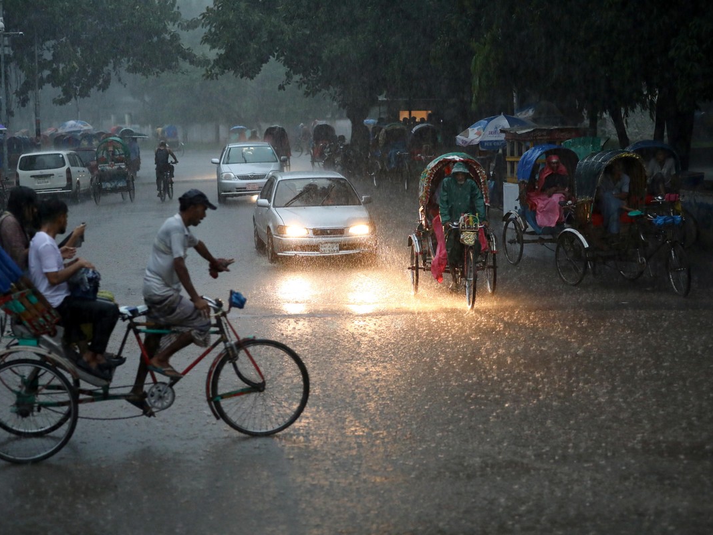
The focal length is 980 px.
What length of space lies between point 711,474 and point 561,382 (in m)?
2.16

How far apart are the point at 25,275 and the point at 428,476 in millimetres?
2725

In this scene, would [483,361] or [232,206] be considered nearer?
[483,361]

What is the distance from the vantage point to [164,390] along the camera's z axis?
245 inches

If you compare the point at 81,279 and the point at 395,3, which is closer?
the point at 81,279

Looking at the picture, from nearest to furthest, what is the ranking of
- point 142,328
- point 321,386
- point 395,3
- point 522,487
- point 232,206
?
point 522,487 < point 142,328 < point 321,386 < point 232,206 < point 395,3

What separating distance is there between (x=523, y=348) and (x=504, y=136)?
14.5 meters

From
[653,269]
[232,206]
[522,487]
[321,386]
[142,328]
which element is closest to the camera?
[522,487]

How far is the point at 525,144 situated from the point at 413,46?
13606 millimetres

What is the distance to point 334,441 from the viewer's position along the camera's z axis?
6.21 m

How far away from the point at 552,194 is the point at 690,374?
7.40 metres

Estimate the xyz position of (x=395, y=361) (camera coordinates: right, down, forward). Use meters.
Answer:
(0.34, 0.81, 8.48)

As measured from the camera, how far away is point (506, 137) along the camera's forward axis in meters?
21.8

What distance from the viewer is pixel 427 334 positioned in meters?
9.67

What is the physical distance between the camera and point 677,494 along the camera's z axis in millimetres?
5198

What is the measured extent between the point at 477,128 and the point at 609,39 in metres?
10.3

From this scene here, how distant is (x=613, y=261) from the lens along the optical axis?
13.8 metres

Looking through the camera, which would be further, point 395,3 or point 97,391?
point 395,3

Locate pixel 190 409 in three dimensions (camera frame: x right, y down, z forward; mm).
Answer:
(-1198, 1023, 7053)

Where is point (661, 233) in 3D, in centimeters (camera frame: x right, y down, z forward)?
(386, -43, 1247)

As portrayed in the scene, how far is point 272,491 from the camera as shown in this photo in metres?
5.31

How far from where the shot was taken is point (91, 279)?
6.18 meters

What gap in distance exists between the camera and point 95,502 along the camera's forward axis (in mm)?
5171
